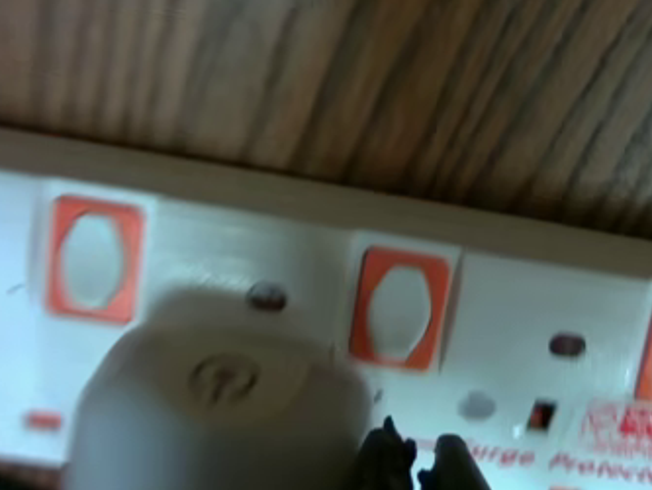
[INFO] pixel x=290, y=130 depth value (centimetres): 12
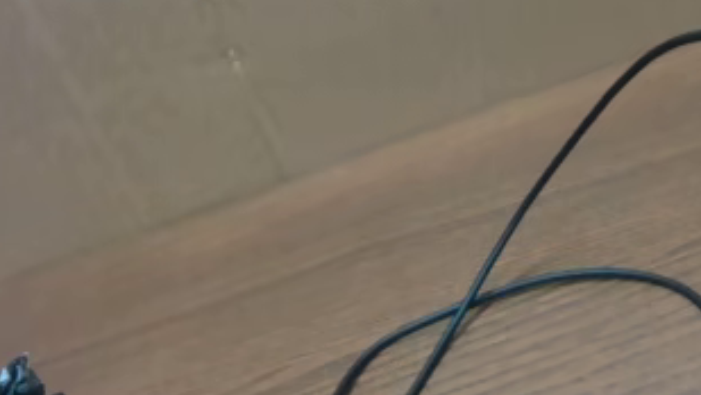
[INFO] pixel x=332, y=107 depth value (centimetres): 64
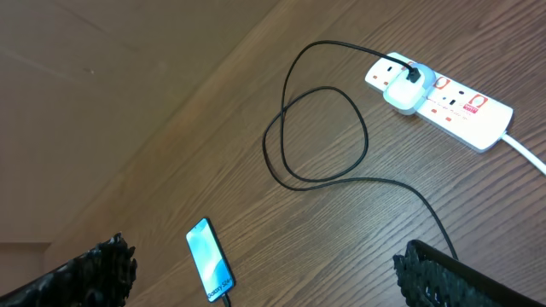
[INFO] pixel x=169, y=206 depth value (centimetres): 69
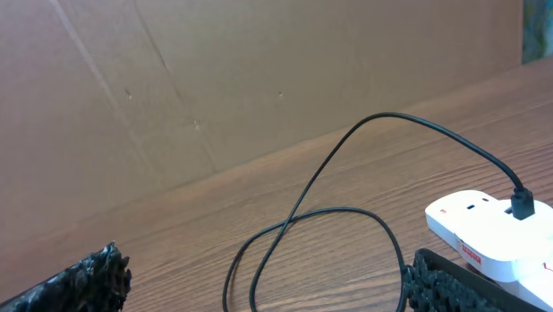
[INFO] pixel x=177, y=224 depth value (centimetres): 52
